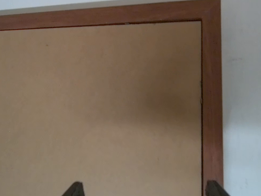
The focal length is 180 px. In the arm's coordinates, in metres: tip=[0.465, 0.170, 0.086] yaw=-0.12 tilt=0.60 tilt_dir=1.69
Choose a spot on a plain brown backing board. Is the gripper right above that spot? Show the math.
Plain brown backing board: pixel (48, 100)
Spot straight below the gripper: (153, 159)
Gap right in the image ≈ -0.104 m
Gap up in the image ≈ 0.051 m
Image right, in the arm's axes = (cos(yaw), sin(yaw)) = (cos(-0.12), sin(-0.12)) = (0.993, -0.120)
Image up, in the arm's axes = (-sin(yaw), cos(yaw)) = (0.120, 0.993)
Move = gap right · image right + gap up · image up = -0.104 · (0.993, -0.120) + 0.051 · (0.120, 0.993) = (-0.097, 0.063) m
Target = tip + move = (0.465, 0.170) + (-0.097, 0.063) = (0.368, 0.233) m
Distance to move = √((-0.097)² + 0.063²) = 0.116 m
Lined up (within 0.02 m)? 0.116 ≥ 0.02, so no
